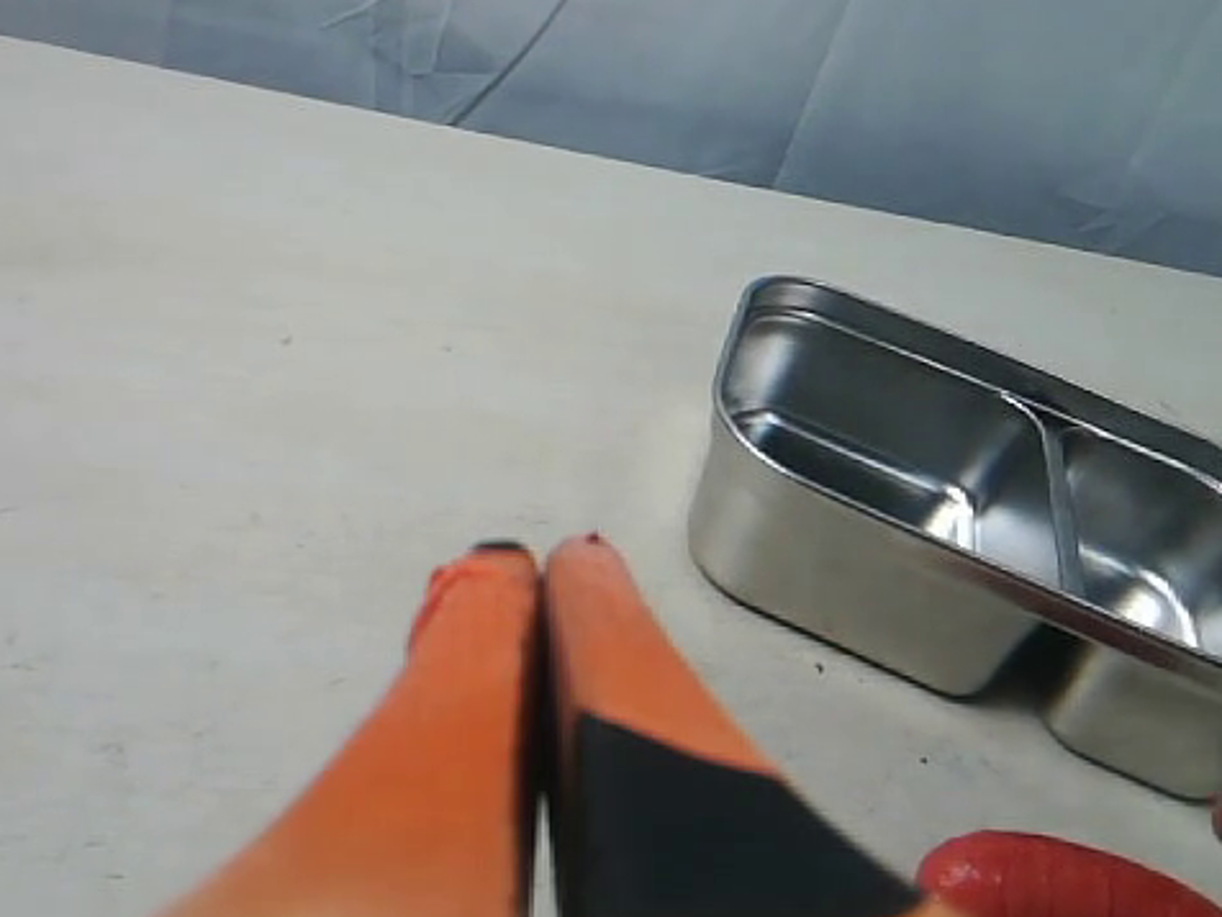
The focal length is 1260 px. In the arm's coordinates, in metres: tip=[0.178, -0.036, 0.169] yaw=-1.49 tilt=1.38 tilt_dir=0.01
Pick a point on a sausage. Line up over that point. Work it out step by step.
Sausage: at (1084, 905)
Where the gripper would land: below the image
Gap right in the image ≈ 0.198 m
Gap up in the image ≈ 0.103 m
Image right, in the arm's axes = (cos(yaw), sin(yaw)) = (cos(-1.49), sin(-1.49)) = (0.081, -0.997)
Image up, in the arm's axes = (-sin(yaw), cos(yaw)) = (0.997, 0.081)
Move = gap right · image right + gap up · image up = 0.198 · (0.081, -0.997) + 0.103 · (0.997, 0.081) = (0.119, -0.189) m
Goal = tip + move = (0.178, -0.036) + (0.119, -0.189) = (0.297, -0.225) m
Length of the move = √(0.119² + (-0.189)²) = 0.223 m
Lined up already (within 0.02 m)? 0.223 ≥ 0.02, so no
